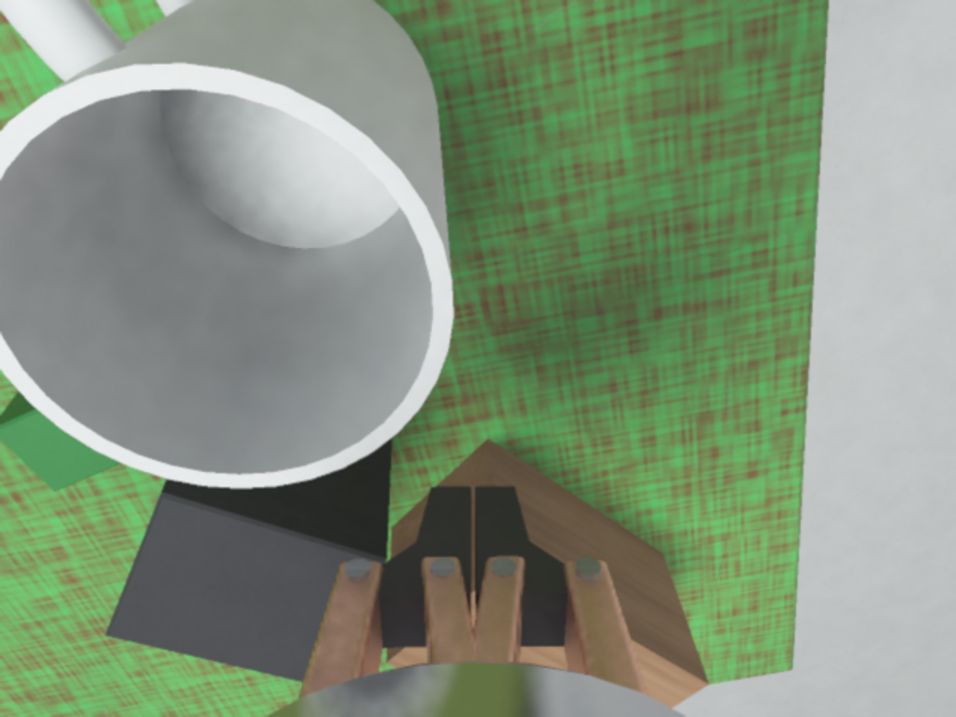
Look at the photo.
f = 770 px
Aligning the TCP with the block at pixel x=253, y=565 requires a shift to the left.
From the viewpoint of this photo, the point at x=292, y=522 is 7 inches away.
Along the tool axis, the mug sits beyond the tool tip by 2 inches.
